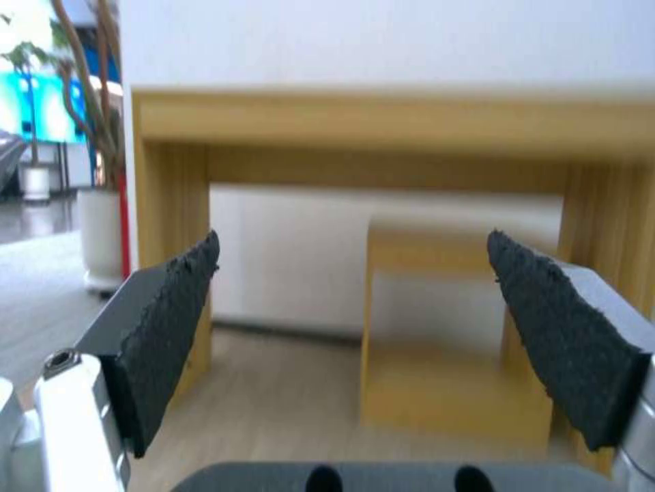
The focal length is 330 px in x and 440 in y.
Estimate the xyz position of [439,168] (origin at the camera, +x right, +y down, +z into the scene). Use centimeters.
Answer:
(38.4, -20.2, 113.4)

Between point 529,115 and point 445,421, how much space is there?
71.7 centimetres

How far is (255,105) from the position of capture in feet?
2.85

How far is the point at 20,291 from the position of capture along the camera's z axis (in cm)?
201.0

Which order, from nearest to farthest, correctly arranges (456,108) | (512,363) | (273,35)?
(456,108), (512,363), (273,35)

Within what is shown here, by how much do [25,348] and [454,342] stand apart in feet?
6.21

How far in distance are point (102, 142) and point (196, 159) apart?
1.14m

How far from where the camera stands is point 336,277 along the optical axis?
1557 millimetres

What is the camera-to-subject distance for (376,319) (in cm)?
154.3

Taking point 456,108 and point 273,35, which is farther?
point 273,35

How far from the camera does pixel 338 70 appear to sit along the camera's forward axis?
1430 millimetres

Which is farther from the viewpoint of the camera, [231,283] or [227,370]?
[231,283]

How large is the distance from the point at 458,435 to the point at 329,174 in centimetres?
77.7

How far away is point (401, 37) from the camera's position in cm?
138.0

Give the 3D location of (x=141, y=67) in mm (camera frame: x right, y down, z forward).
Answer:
(-879, -633, 1549)

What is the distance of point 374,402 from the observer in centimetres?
108.8

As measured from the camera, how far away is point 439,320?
1.50m

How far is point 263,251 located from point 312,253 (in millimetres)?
243

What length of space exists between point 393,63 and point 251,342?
1.13m

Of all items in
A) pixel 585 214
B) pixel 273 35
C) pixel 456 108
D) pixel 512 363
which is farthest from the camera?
pixel 273 35

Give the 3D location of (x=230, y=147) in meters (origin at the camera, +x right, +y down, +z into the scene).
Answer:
(-0.362, -0.277, 1.232)

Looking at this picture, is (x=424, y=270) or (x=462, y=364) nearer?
(x=424, y=270)

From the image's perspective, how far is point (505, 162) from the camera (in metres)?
1.10
